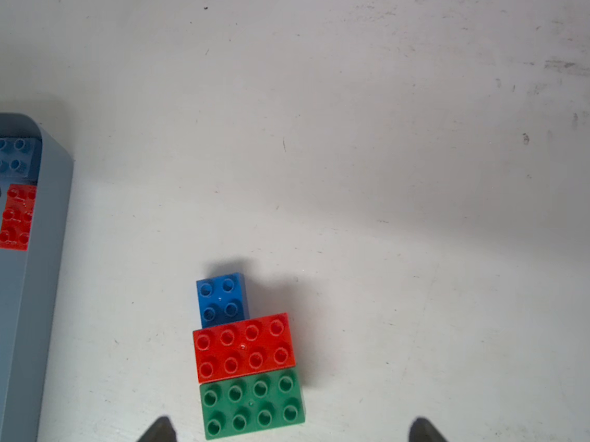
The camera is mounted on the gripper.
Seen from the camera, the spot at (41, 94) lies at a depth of 30.9 cm.
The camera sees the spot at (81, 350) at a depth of 26.4 cm.
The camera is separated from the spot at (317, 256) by 26.8 cm.
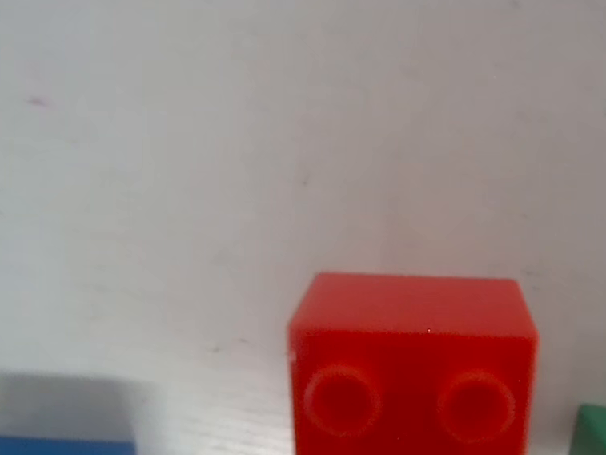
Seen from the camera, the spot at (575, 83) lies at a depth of 9.3 cm.
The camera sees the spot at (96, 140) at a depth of 11.1 cm.
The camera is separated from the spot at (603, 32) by 9.1 cm.
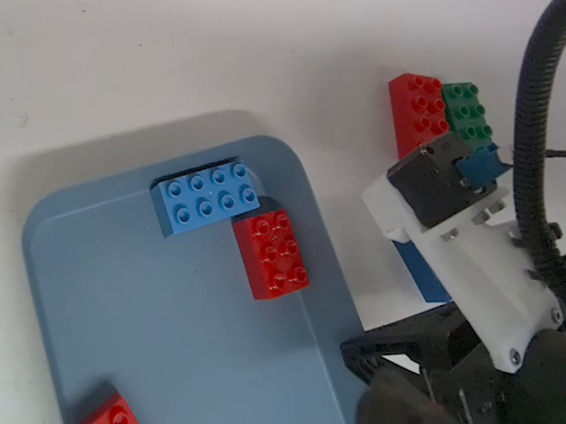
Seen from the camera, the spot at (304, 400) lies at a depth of 37.5 cm.
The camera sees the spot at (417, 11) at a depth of 50.0 cm.
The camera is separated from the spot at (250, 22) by 40.9 cm.
